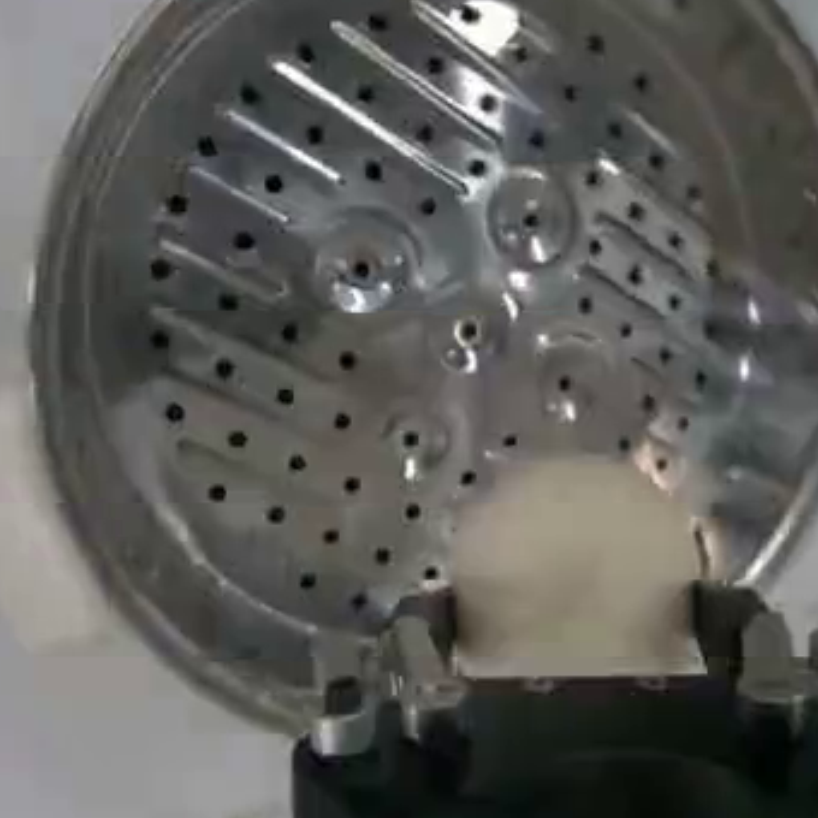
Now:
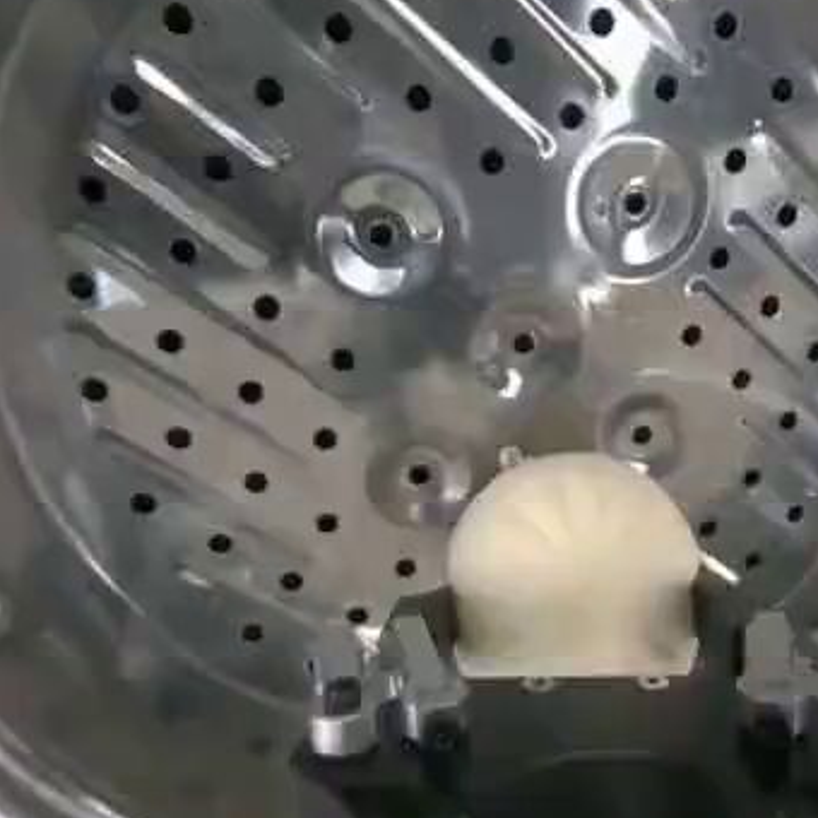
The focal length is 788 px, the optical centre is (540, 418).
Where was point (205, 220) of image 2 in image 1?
[239, 278]
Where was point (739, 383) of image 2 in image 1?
[626, 334]
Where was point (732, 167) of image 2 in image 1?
[591, 184]
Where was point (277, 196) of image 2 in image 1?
[286, 253]
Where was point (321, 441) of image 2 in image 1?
[339, 423]
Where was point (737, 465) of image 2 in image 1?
[637, 395]
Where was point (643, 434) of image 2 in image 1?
[565, 382]
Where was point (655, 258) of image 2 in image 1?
[551, 255]
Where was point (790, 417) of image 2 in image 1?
[666, 353]
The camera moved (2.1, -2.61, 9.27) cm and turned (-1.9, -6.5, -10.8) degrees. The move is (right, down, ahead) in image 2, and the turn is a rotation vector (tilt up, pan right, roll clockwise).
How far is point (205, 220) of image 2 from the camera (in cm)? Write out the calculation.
In image 1: (239, 278)
Lens distortion: small
With the camera's turn undone = (239, 278) rotated by (1.9, 6.5, 10.8) degrees = (368, 212)
Shift in x = 368 - 205 = 163 px
Pixels from centre = 368 - 540 = -172 px
Depth = (focal length × move right - pixels from centre × move ahead) / shift = (788 × 2.1 - (-172) × 9.27) / 163 = (1654.8 - (-1594.44)) / 163 = 3249.24 / 163 = 19.9 cm
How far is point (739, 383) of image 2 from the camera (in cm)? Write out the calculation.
In image 1: (626, 334)
Lens distortion: small
With the camera's turn undone = (626, 334) rotated by (1.9, 6.5, 10.8) degrees = (735, 332)
Shift in y = 332 - 383 = -51 px
Pixels from centre = 332 - 418 = -86 px
Depth = (focal length × move down - pixels from centre × move ahead) / shift = (788 × (-2.61) - (-86) × 9.27) / (-51) = (-2056.68 - (-797.22)) / (-51) = -1259.46 / (-51) = 24.7 cm
